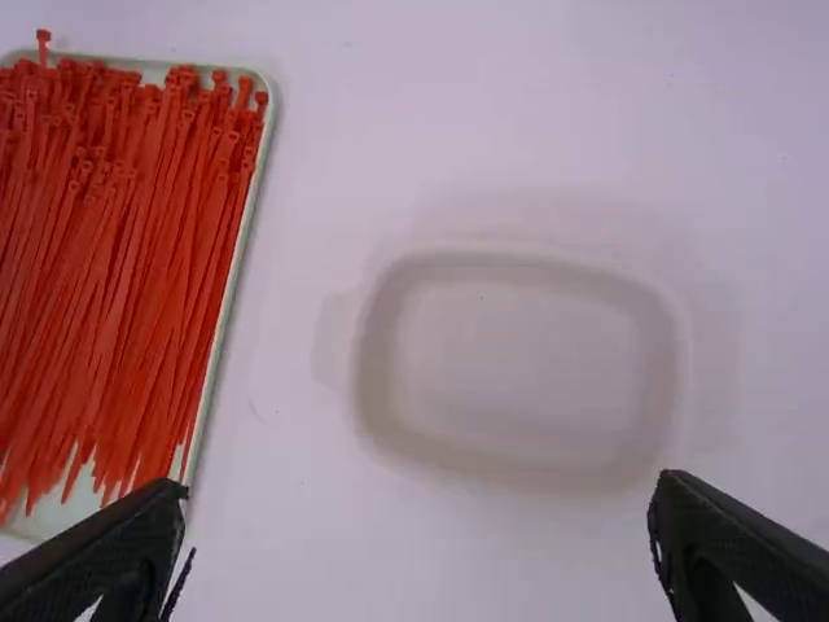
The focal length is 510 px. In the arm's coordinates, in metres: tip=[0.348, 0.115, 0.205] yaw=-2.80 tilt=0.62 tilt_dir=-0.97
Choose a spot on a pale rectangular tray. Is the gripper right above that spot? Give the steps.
Pale rectangular tray: pixel (39, 518)
Spot straight below the gripper: (486, 422)
Gap right in the picture ≈ -0.333 m
Gap up in the picture ≈ -0.073 m
Picture right, in the arm's axes = (cos(yaw), sin(yaw)) = (cos(-2.80), sin(-2.80)) = (-0.942, -0.335)
Picture up, in the arm's axes = (-sin(yaw), cos(yaw)) = (0.335, -0.942)
Move = gap right × picture right + gap up × picture up = -0.333 × (-0.942, -0.335) + (-0.073) × (0.335, -0.942) = (0.289, 0.180) m
Target = tip + move = (0.348, 0.115) + (0.289, 0.180) = (0.637, 0.295) m
Length of the move = √(0.289² + 0.180²) = 0.340 m
Lined up (within 0.02 m)? 0.340 ≥ 0.02, so no
